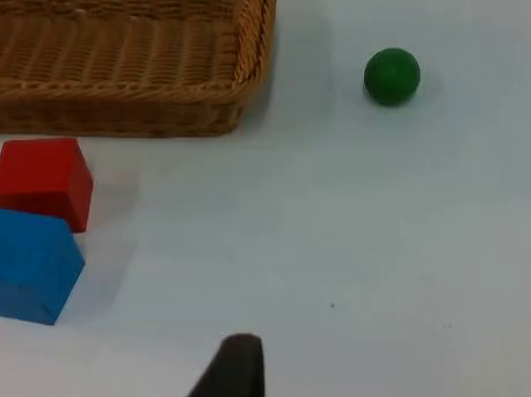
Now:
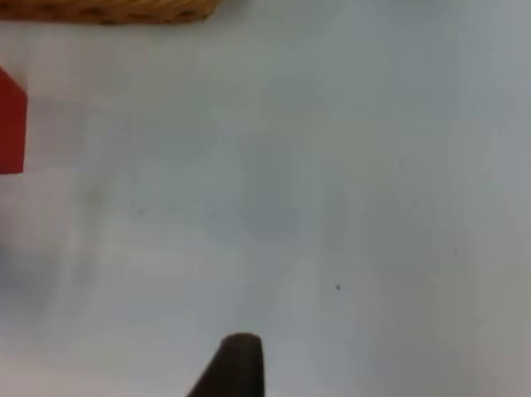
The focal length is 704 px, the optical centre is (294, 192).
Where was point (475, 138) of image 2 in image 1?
[433, 201]
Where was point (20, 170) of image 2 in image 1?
[84, 230]
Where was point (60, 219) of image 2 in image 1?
[114, 259]
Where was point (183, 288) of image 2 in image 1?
[209, 304]
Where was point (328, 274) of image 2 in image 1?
[324, 293]
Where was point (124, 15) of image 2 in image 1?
[172, 123]
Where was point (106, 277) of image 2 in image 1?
[147, 298]
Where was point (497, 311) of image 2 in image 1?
[460, 316]
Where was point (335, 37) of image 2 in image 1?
[325, 142]
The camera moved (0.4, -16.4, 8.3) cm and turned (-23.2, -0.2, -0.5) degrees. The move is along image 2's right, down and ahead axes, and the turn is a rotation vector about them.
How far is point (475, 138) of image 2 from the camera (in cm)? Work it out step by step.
Match in image 1: (433, 201)
Lens distortion: small
Without the rotation = (433, 201) rotated by (23.2, 0.2, 0.5) degrees = (448, -98)
Parallax in y = -98 - 138 = -236 px
Pixels from centre = -98 - 192 = -290 px
Depth = (focal length · move down - pixels from centre · move ahead) / parallax = (704 · (-16.4) - (-290) · 8.3) / (-236) = (-11545.6 - (-2407)) / (-236) = -9138.6 / (-236) = 38.7 cm
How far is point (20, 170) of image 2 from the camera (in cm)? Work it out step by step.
Match in image 1: (84, 230)
Lens distortion: small
Without the rotation = (84, 230) rotated by (23.2, 0.2, 0.5) degrees = (74, -68)
Parallax in y = -68 - 170 = -238 px
Pixels from centre = -68 - 192 = -260 px
Depth = (focal length · move down - pixels from centre · move ahead) / parallax = (704 · (-16.4) - (-260) · 8.3) / (-238) = (-11545.6 - (-2158)) / (-238) = -9387.6 / (-238) = 39.4 cm
